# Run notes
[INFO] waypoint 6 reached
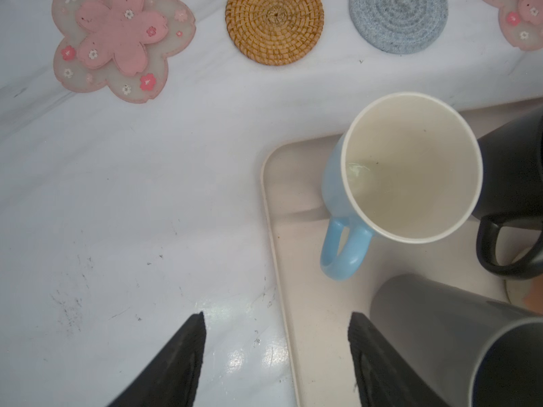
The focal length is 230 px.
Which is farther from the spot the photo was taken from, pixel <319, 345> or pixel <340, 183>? pixel <319, 345>
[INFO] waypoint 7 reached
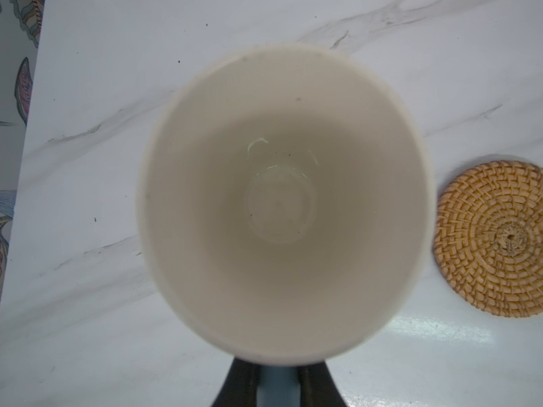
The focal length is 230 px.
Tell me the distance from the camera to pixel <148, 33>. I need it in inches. 7.9 inches
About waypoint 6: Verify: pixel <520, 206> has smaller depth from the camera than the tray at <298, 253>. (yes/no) yes
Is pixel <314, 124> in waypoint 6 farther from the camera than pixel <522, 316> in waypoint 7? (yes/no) yes
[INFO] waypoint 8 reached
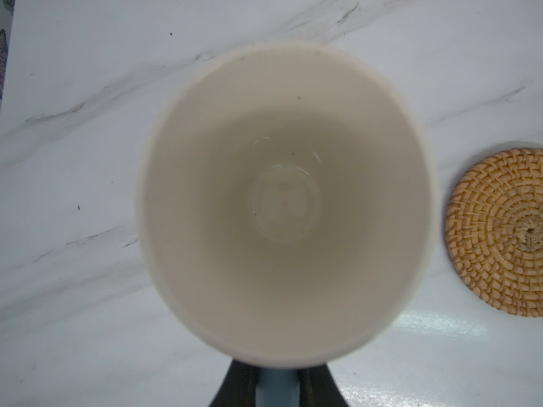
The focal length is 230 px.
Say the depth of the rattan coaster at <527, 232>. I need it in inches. 6.0 inches
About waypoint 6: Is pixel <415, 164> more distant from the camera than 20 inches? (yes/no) no
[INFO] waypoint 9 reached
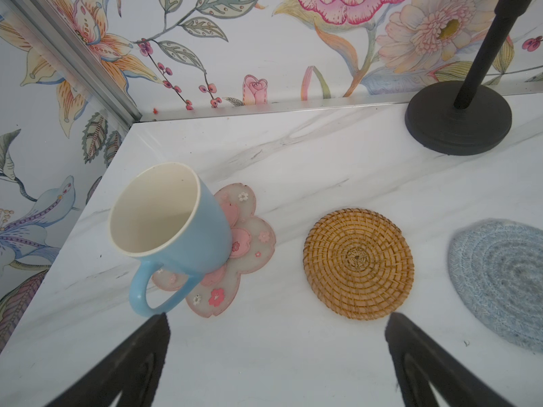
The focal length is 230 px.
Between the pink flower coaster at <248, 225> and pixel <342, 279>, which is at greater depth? the pink flower coaster at <248, 225>
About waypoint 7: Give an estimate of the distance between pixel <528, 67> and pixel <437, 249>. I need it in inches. 6.0 inches
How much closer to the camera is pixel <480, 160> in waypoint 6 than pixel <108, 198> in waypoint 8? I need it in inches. 2.1 inches
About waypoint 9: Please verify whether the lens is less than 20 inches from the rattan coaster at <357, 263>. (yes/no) yes
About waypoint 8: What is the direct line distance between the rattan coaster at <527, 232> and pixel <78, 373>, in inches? 13.3 inches
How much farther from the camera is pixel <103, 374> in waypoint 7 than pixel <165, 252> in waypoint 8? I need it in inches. 4.9 inches
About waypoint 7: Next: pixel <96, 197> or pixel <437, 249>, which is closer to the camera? pixel <437, 249>
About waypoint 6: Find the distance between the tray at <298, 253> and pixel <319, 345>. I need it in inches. 3.2 inches
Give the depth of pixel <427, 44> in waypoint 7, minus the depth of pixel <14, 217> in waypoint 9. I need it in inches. -6.1 inches
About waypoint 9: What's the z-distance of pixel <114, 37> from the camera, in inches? 14.3 inches
